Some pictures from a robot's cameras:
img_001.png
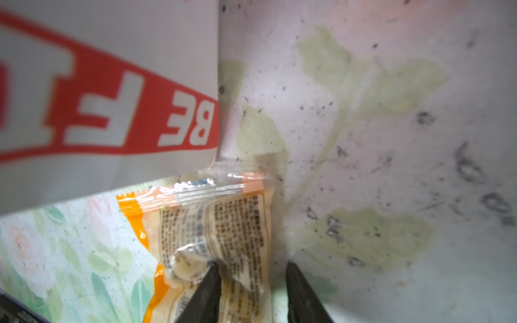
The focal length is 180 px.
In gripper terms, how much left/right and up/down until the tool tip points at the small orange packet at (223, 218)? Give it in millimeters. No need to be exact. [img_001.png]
left: 13 mm, up: 29 mm

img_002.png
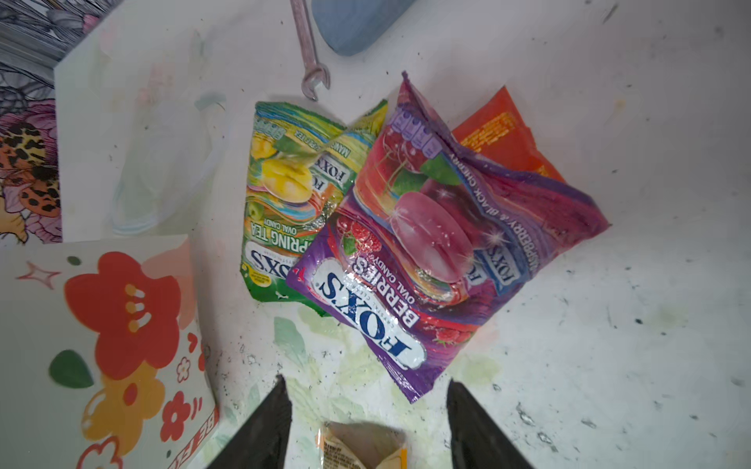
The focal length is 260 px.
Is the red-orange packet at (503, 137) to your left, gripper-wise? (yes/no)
no

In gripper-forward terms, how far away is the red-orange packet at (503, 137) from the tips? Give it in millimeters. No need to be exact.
around 109 mm

